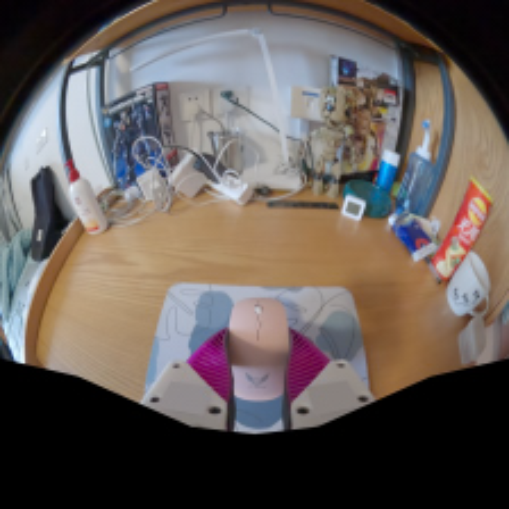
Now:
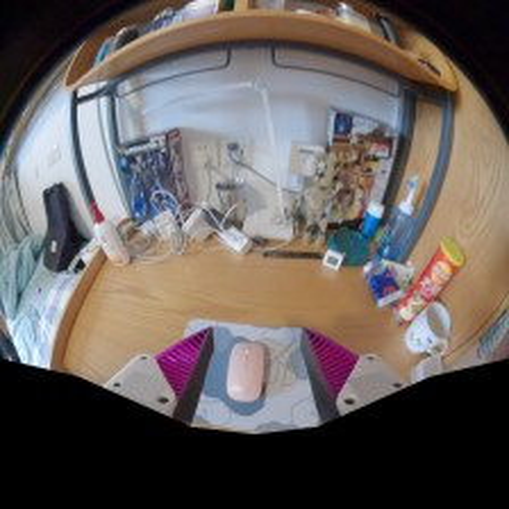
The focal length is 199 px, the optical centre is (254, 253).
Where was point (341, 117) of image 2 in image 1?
[344, 61]
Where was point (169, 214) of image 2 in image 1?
[154, 172]
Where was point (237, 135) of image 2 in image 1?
[232, 84]
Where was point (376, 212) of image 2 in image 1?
[391, 160]
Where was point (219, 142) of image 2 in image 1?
[211, 91]
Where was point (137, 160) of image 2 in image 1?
[121, 117]
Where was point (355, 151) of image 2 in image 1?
[363, 94]
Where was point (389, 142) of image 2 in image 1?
[395, 90]
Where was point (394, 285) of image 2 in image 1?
[425, 237]
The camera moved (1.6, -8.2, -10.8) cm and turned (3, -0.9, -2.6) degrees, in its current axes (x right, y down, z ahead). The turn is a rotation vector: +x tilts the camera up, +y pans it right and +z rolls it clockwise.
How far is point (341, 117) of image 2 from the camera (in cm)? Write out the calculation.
In image 1: (344, 61)
Lens distortion: too large to triangulate
Depth ~ 35.4 cm
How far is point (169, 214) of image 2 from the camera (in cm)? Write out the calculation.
In image 1: (154, 172)
Lens distortion: too large to triangulate
Depth ~ 56.2 cm
